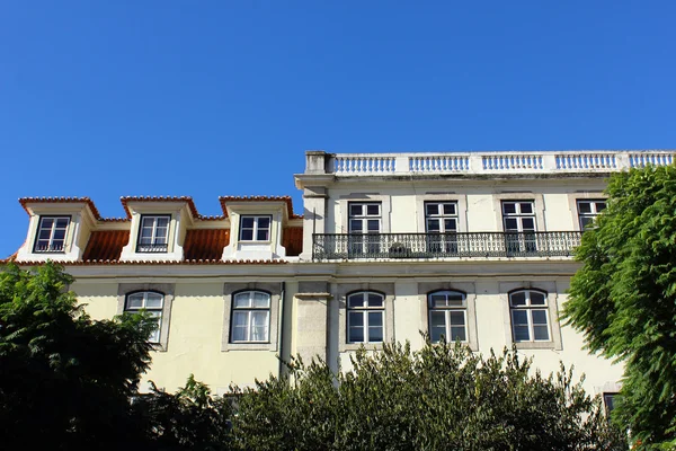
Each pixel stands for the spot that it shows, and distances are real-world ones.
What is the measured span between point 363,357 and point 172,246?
7515 millimetres

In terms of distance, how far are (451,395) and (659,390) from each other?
155 inches

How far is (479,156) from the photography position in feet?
73.2

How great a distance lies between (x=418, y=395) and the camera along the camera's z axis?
14984 millimetres

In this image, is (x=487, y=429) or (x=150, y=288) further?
(x=150, y=288)

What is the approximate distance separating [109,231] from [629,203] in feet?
45.3

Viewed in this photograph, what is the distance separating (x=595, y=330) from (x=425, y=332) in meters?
4.22

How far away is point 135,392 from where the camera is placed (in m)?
16.0

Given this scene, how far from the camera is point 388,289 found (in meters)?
20.3

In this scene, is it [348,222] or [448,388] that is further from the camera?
[348,222]

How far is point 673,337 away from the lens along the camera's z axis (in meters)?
14.8

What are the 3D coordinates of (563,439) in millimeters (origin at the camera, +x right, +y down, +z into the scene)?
(4225, 3993, 14891)

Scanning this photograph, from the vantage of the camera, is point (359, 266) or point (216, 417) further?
point (359, 266)

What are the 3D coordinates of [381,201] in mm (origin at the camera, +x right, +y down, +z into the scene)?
(1190, -665, 21844)

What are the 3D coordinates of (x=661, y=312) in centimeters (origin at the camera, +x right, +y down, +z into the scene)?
(614, 166, 1509)

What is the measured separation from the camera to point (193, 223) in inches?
882

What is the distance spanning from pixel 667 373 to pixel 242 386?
9643mm

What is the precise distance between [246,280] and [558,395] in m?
8.60

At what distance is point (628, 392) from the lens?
1552 cm

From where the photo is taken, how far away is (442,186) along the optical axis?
22.0 metres

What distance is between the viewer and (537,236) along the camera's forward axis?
2095cm
